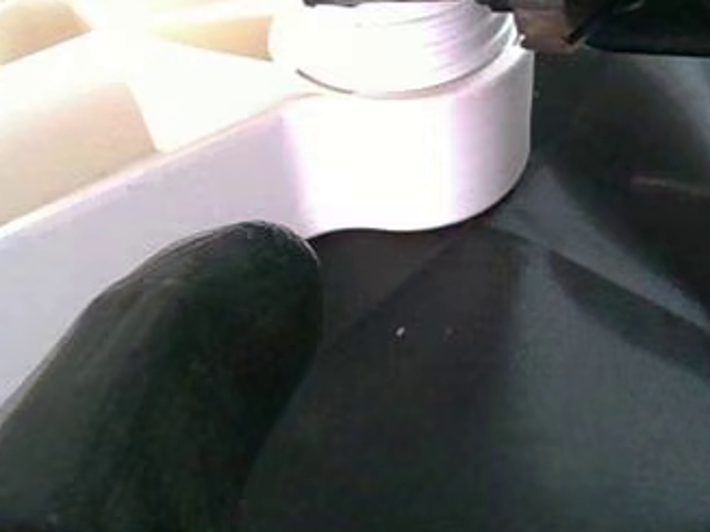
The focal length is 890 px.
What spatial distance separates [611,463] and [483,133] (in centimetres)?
6.9

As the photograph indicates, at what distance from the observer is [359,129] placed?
0.17 m

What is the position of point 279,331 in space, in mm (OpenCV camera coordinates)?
(-7, 6, 90)

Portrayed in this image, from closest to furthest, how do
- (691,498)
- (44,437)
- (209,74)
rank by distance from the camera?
1. (44,437)
2. (691,498)
3. (209,74)

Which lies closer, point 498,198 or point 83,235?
point 83,235

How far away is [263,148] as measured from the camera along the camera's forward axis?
170 millimetres

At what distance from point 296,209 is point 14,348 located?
0.185 ft

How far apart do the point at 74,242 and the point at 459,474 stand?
75 mm

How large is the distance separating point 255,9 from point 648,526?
0.13m

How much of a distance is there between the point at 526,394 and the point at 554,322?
18 millimetres

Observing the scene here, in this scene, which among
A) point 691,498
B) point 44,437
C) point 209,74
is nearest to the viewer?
point 44,437

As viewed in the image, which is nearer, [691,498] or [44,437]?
[44,437]

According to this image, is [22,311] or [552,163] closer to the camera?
[22,311]

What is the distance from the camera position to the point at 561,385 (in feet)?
0.53

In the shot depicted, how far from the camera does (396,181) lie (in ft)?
0.59

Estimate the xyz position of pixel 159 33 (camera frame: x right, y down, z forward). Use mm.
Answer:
(-40, -48, 184)

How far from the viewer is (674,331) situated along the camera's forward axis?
0.17 meters

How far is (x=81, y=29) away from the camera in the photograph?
0.630ft

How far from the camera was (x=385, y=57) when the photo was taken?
160mm

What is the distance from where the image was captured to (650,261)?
0.576ft

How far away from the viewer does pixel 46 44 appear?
19.2cm

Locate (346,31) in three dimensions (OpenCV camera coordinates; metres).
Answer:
(-0.002, -0.043, 0.159)

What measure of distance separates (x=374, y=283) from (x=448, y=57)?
50 mm
